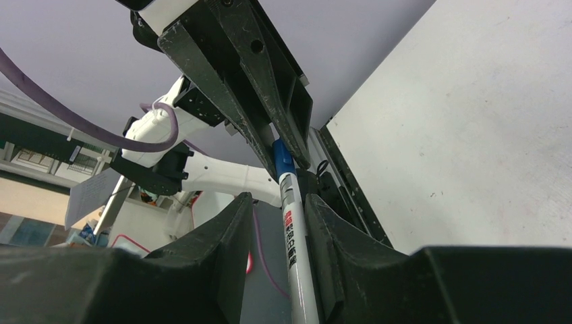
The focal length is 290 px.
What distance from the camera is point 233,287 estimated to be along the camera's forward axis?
88 mm

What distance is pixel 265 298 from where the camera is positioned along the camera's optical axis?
737 mm

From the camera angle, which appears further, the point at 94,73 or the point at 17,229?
the point at 17,229

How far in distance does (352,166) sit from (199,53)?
53.7 cm

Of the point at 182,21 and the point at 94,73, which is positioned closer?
the point at 182,21

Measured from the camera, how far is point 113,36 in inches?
24.08

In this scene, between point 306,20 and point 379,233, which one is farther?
point 306,20

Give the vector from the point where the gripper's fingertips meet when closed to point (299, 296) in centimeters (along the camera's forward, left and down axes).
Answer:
(-5.6, -0.8, 2.5)

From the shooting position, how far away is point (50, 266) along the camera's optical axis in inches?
1.23

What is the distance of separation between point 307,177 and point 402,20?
0.471m

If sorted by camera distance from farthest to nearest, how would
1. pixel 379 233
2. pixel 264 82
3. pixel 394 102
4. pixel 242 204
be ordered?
pixel 394 102, pixel 379 233, pixel 264 82, pixel 242 204

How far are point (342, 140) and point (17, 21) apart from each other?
72.0cm

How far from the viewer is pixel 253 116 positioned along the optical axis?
0.636 feet

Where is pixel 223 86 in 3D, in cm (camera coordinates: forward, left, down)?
(18.8, 3.9, -4.9)

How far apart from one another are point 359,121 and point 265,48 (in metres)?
0.564

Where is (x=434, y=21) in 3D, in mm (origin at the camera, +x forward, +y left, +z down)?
(636, -330, -308)

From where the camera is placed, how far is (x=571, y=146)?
0.367 metres

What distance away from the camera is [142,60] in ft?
2.143

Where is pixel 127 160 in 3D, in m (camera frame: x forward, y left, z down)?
(0.448, 0.241, -0.002)

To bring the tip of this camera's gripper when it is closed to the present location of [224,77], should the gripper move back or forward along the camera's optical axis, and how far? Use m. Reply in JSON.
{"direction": "forward", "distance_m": 0.042}

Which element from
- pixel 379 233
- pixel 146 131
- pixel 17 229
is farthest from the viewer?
pixel 17 229

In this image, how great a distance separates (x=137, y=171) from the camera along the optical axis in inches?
18.22

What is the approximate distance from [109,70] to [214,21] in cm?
58.8

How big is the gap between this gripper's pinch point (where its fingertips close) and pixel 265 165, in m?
0.034

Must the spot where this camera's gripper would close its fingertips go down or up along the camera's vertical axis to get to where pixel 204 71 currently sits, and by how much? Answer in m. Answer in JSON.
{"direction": "up", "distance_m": 0.077}

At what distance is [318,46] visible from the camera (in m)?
0.717

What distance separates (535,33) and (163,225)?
313.7 cm
